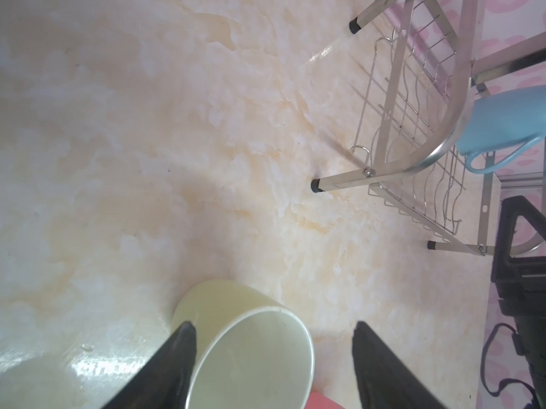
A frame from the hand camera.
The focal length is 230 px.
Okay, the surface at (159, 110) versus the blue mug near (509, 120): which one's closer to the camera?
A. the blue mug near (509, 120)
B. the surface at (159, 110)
B. the surface at (159, 110)

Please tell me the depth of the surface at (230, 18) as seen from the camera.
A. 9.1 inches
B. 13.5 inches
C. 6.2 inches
A. 9.1 inches

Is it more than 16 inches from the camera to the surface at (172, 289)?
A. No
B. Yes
A. No

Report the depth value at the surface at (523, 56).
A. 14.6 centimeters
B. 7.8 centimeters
A. 14.6 centimeters

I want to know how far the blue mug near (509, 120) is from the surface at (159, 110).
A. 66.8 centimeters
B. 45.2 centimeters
B. 45.2 centimeters

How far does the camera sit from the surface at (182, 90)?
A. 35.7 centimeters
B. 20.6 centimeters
B. 20.6 centimeters

